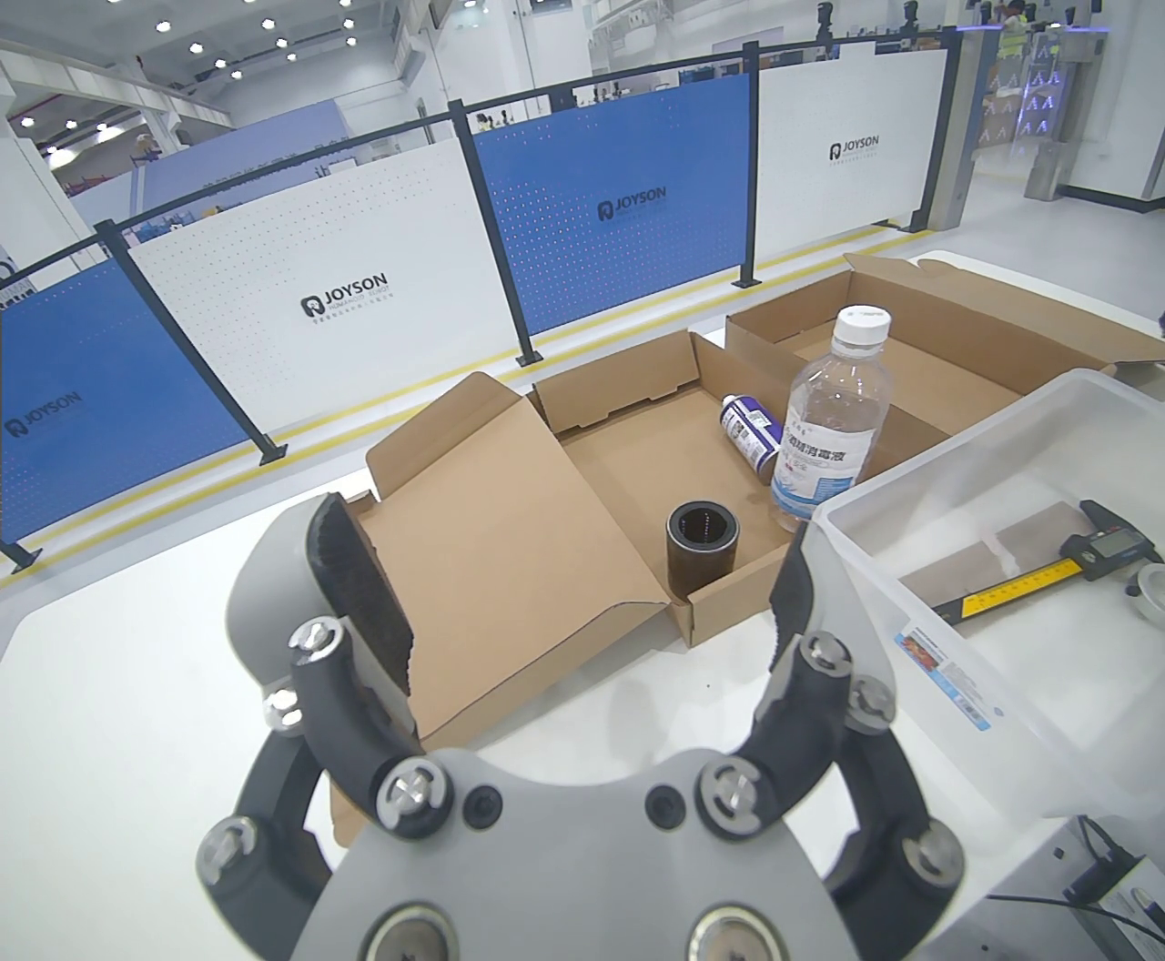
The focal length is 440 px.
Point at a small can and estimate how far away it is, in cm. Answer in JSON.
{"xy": [746, 421], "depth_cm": 42.5}
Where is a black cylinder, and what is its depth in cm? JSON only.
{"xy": [702, 529], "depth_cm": 33.1}
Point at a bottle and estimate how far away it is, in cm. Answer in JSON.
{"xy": [839, 401], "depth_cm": 28.1}
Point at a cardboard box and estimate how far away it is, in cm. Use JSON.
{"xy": [972, 341], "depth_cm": 47.0}
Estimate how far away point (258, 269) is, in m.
1.834
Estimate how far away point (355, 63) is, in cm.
263.1
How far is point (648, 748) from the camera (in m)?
0.284
